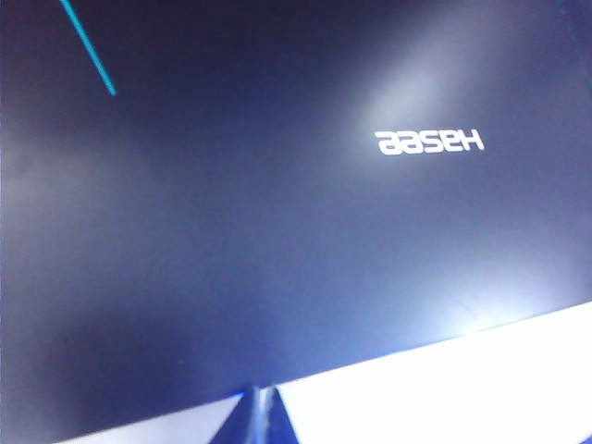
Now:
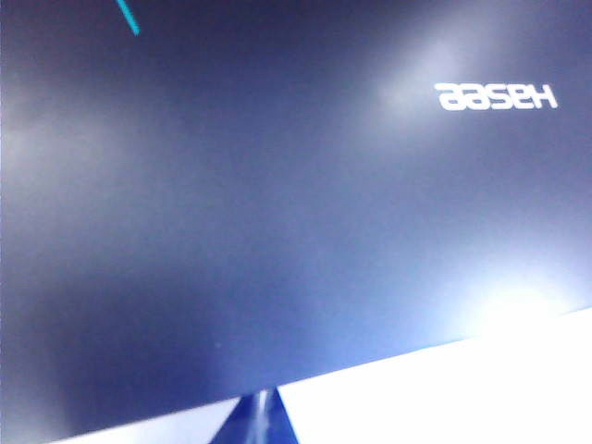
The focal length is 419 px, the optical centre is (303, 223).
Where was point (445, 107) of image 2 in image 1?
[384, 152]
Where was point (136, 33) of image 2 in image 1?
[113, 94]
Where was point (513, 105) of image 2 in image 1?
[445, 149]
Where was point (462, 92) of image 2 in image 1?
[399, 138]
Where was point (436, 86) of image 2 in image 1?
[376, 134]
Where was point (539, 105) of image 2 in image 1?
[468, 148]
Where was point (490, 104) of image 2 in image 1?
[424, 149]
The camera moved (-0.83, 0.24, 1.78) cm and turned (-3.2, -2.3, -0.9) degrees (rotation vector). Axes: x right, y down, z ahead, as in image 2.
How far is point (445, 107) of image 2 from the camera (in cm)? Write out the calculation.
In image 1: (384, 152)
Lens distortion: small
With the camera's turn undone = (384, 152) rotated by (3.2, 2.3, 0.9) degrees = (404, 128)
Shift in x = 404 − 445 = -41 px
Pixels from centre = 404 − 303 = 101 px
Depth = (focal length × move right − pixels from centre × move ahead) / shift = (419 × (-0.83) − 101 × 1.78) / (-41) = (-347.77 − 179.78) / (-41) = -527.55 / (-41) = 12.9 cm
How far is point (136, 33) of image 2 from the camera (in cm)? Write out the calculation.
In image 1: (113, 94)
Lens distortion: small
With the camera's turn undone = (113, 94) rotated by (3.2, 2.3, 0.9) degrees = (132, 68)
Shift in y = 68 − 33 = 35 px
Pixels from centre = 68 − 223 = -155 px
Depth = (focal length × move down − pixels from centre × move ahead) / shift = (419 × 0.24 − (-155) × 1.78) / 35 = (100.56 − (-275.9)) / 35 = 376.46 / 35 = 10.8 cm
